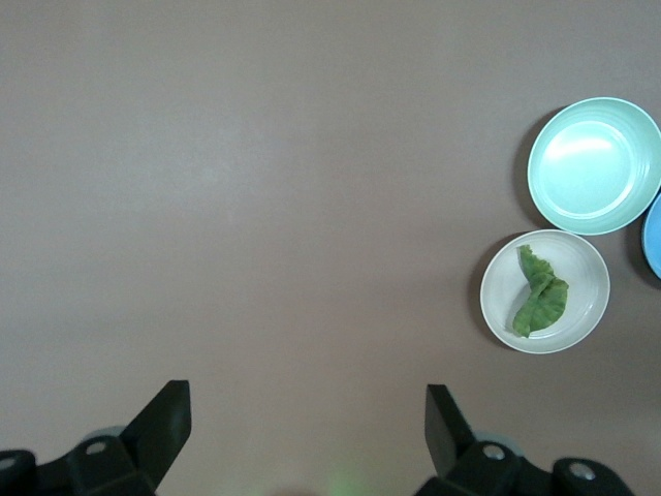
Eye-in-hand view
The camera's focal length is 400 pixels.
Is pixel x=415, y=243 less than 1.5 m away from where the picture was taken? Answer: yes
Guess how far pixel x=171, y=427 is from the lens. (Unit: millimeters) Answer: about 135 mm
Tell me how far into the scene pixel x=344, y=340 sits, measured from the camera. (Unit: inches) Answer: about 25.9 in
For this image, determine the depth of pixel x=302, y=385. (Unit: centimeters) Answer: about 67.2 cm
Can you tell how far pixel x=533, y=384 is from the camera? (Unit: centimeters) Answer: about 66.1 cm
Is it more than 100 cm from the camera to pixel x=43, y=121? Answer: no
